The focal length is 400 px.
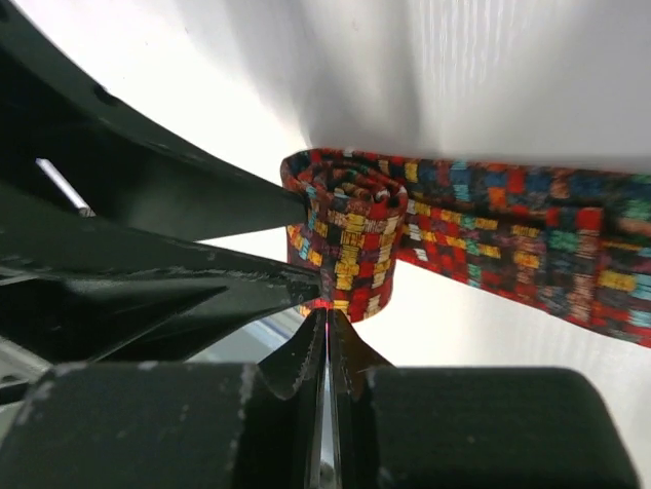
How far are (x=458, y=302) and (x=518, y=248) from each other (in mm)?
93

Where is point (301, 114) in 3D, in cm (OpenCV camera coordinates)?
(-1.3, -6.9, 21.4)

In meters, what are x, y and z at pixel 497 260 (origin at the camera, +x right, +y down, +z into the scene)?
(0.070, 0.006, 0.162)

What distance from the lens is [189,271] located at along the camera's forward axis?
5.01 inches

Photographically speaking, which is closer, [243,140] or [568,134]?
[568,134]

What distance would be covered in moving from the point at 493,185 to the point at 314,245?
0.07 meters

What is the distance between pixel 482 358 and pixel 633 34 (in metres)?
0.20

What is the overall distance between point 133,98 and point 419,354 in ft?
1.02

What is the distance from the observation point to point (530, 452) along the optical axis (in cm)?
3.0

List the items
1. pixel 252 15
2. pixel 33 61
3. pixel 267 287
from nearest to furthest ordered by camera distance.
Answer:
1. pixel 33 61
2. pixel 267 287
3. pixel 252 15

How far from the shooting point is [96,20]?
291 mm

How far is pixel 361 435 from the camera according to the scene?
42 millimetres

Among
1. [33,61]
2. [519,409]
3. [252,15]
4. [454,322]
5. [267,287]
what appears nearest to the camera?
[519,409]

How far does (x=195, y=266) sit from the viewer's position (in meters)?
0.13

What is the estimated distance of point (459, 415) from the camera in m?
0.03

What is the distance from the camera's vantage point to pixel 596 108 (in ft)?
0.41

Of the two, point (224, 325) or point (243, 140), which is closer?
point (224, 325)

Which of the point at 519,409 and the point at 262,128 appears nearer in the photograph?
the point at 519,409

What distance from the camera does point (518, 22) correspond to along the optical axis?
0.12m

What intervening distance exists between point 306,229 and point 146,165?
2.68 inches

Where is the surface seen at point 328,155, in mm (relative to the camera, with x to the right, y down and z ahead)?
(1, -43, 195)

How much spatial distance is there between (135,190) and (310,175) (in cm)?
7.2

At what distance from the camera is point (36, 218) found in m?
0.09
